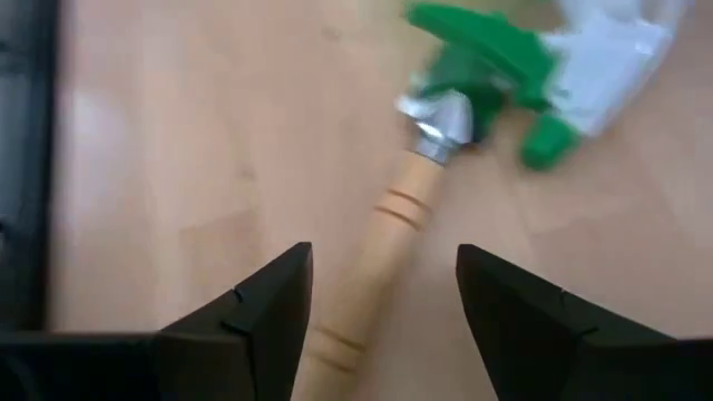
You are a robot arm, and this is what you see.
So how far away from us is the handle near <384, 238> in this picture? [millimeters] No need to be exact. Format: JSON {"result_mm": 127}
